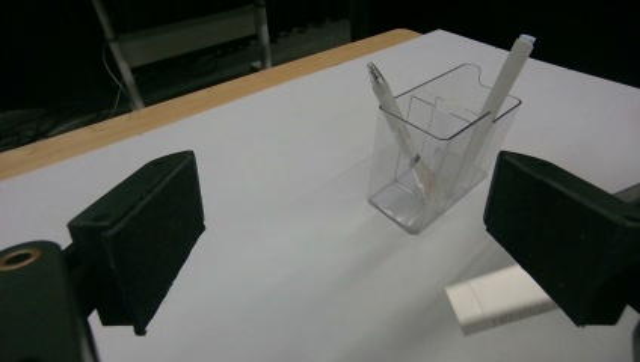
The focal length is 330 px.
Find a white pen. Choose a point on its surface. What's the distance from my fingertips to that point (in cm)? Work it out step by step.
Where the fingertips would meet: pixel (349, 186), depth ≈ 11.2 cm
White pen: pixel (420, 169), depth ≈ 24.8 cm
Forward = object depth - fingertip depth = 24.8 - 11.2 = 13.6 cm
Right of the fingertips ≈ 6.6 cm
Down from the fingertips ≈ -1.1 cm
Total distance = √(forward² + right² + down²) = √(13.6² + 6.6² + (-1.1)²) = 15.2 cm
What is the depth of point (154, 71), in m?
2.071
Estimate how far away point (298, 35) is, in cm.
257.7
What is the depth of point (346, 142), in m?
0.391
